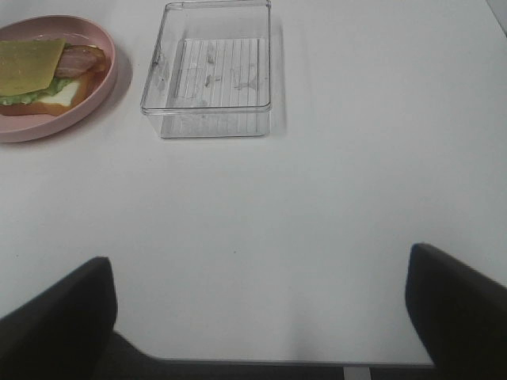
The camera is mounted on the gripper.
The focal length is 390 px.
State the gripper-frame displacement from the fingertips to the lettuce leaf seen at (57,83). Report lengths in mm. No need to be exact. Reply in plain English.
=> 213 mm to the left, 8 mm up and 360 mm forward to reach the lettuce leaf seen at (57,83).
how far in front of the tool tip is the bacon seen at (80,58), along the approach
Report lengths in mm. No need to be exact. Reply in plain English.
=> About 386 mm.
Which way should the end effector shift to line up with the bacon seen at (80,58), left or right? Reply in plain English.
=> Left for the bacon seen at (80,58).
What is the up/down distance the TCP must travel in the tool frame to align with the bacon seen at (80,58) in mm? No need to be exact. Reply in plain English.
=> Just 32 mm up.
